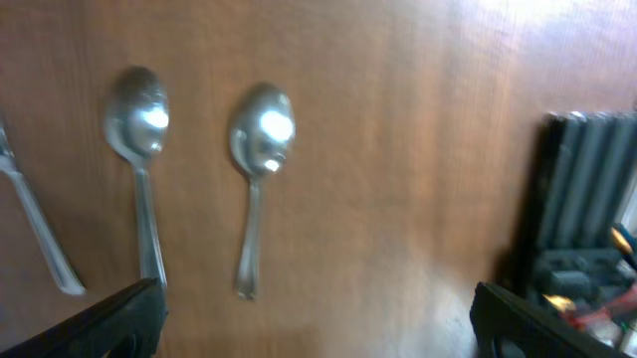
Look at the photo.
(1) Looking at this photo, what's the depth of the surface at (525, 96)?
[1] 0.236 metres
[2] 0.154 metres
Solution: [1] 0.236 metres
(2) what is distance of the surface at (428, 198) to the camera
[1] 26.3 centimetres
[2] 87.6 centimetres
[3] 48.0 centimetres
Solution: [1] 26.3 centimetres
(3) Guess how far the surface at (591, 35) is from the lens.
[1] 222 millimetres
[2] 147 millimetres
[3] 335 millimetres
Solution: [1] 222 millimetres
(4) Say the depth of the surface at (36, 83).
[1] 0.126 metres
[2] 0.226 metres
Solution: [2] 0.226 metres
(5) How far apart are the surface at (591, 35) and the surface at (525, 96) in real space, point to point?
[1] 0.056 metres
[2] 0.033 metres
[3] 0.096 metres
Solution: [1] 0.056 metres
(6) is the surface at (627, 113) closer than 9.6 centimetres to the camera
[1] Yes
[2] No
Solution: [2] No
